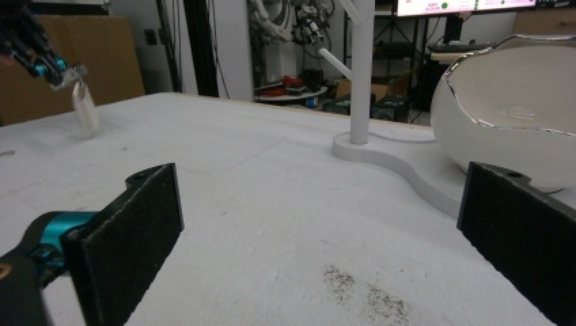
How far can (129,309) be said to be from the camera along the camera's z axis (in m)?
0.065

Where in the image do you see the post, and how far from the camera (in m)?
(360,75), 0.294 m

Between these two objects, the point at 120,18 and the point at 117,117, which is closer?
the point at 117,117

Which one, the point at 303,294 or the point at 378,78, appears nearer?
the point at 303,294

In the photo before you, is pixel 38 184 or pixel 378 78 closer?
pixel 38 184

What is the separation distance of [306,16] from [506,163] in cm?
313.8

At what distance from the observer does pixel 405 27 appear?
2.868 metres

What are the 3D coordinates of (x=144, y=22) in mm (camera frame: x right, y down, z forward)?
(-1033, -1012, 2116)

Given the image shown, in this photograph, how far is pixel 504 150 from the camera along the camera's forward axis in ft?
0.648

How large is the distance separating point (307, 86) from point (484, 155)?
9.814 ft

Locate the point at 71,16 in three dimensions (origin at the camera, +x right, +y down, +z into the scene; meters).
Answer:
(-1.185, -0.798, 1.605)

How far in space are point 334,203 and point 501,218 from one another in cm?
16.5

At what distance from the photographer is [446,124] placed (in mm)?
229

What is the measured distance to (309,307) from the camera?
155 mm

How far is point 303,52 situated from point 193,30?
2.216 meters

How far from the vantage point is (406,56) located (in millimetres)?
2638

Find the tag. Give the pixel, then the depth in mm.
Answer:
[84, 105], 424 mm

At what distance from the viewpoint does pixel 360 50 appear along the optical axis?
0.285m

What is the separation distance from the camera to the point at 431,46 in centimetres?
134.9
